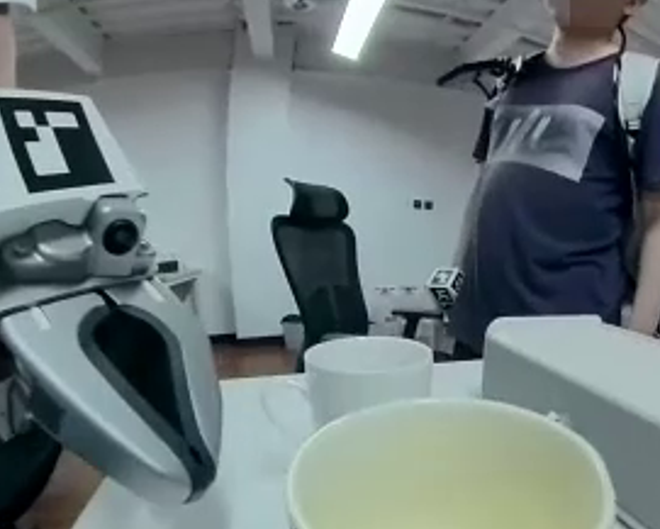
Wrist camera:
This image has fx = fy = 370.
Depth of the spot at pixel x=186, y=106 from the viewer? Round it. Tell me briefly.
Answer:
From where the picture was taken, the spot at pixel x=186, y=106 is about 12 feet away.
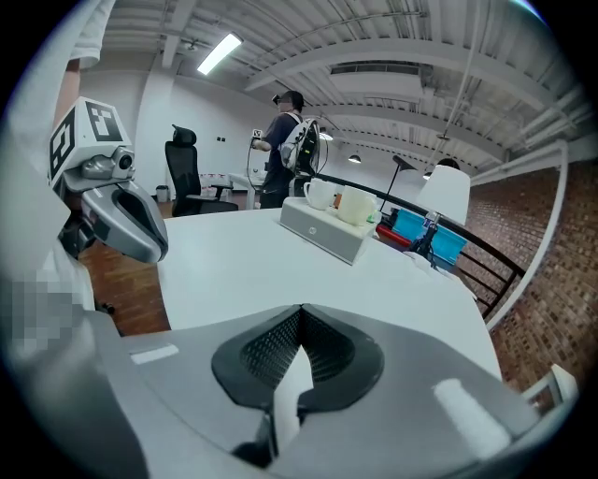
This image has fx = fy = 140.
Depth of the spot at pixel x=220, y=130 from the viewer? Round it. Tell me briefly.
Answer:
From where the picture was taken, the spot at pixel x=220, y=130 is about 9 feet away.
